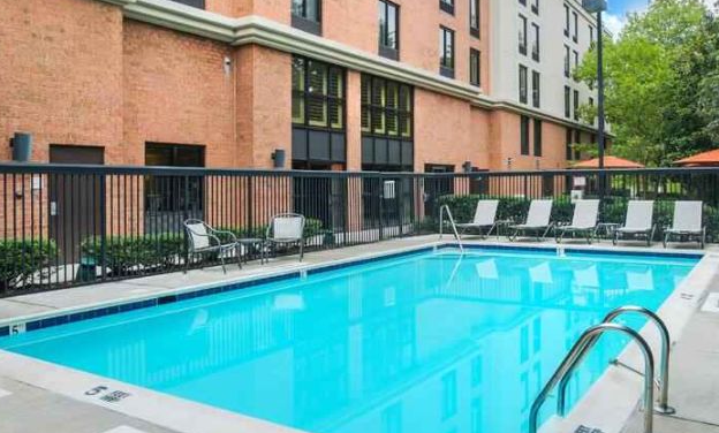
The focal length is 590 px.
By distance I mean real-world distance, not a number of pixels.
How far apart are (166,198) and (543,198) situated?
8869mm

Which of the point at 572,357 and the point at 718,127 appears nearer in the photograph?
the point at 572,357

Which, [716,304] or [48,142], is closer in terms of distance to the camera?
[716,304]

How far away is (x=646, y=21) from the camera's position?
27172 millimetres

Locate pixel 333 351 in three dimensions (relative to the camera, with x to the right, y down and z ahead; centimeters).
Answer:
(-23, 124, 540)

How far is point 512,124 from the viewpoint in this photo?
87.3 ft

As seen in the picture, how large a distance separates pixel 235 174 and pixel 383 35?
1098cm

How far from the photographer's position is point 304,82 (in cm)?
1579

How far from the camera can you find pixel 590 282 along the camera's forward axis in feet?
28.7

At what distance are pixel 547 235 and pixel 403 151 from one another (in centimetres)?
710

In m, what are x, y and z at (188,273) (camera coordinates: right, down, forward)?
(-2.46, 0.82, 8.65)

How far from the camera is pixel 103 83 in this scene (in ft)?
37.5

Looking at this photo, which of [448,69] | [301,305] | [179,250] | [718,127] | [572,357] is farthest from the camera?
[448,69]

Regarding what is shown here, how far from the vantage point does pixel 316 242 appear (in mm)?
11993

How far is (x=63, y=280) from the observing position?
7.75 metres

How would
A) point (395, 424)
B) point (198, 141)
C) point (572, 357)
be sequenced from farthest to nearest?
point (198, 141), point (395, 424), point (572, 357)

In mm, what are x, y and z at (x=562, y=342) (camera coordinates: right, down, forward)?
(1947, 1207, 5558)

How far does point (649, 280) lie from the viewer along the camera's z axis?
8.78 metres

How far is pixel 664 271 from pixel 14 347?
9.16 m

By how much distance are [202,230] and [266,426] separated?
20.9 feet

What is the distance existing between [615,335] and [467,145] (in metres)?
18.5

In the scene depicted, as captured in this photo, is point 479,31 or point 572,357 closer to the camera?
point 572,357

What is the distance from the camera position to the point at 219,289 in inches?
309
